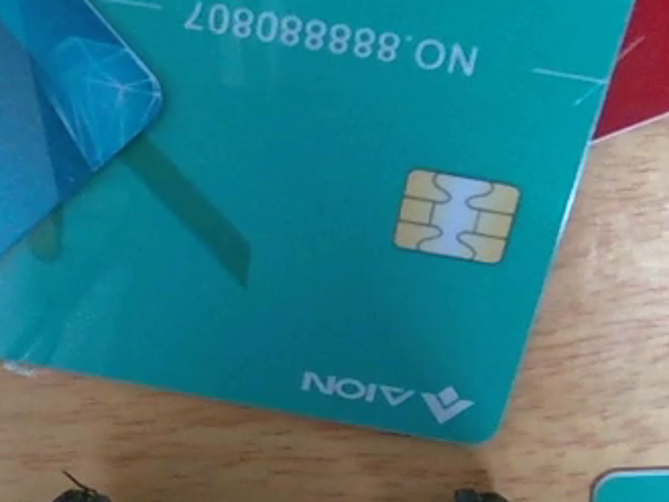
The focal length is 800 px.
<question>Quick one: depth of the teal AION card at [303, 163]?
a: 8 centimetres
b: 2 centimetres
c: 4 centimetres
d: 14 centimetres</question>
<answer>a: 8 centimetres</answer>
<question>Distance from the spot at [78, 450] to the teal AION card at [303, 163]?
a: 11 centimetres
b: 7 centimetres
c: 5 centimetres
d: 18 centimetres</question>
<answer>c: 5 centimetres</answer>
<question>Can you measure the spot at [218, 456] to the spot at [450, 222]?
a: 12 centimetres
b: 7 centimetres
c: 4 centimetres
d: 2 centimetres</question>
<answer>c: 4 centimetres</answer>
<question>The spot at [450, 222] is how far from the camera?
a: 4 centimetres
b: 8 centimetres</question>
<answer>b: 8 centimetres</answer>
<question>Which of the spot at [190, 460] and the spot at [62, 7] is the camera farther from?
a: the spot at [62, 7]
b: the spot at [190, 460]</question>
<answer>b: the spot at [190, 460]</answer>
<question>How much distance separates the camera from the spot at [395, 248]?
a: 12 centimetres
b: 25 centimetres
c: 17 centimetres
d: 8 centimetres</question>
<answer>d: 8 centimetres</answer>
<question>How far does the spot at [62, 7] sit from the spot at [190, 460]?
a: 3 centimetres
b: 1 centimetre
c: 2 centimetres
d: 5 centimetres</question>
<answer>d: 5 centimetres</answer>
